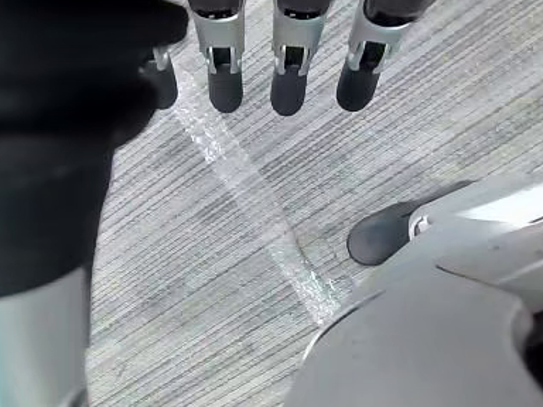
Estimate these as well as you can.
At what distance from the camera does pixel (235, 89) appear (centimetres)? Reply in plain English.

From the lens, pixel (235, 89) is about 18.6 cm away.

Which sits further from the lens, pixel (118, 304) or pixel (484, 198)? Reply in plain English.

Between pixel (118, 304) and pixel (484, 198), the one that lies farther from the camera is pixel (118, 304).

Is it pixel (354, 339) or pixel (260, 81) that's farther from the camera? Reply in plain English.

Comparing how far pixel (354, 339) and pixel (260, 81) are from the camera, the farther is pixel (260, 81).

From the camera, how far is pixel (471, 194) (centimetres)? Reply in plain English.

From the lens, pixel (471, 194) is about 26.4 cm away.

What's the distance from my viewpoint to pixel (419, 52) (centimetres)? Reply in plain English.

Pixel (419, 52) is at a depth of 54.9 cm.

Not the pixel distance, the real one: how far is pixel (235, 89) from pixel (484, 198) (centimetres)? Reply in plain English.

The Euclidean distance from pixel (235, 89) to pixel (484, 198) measures 13.5 cm.

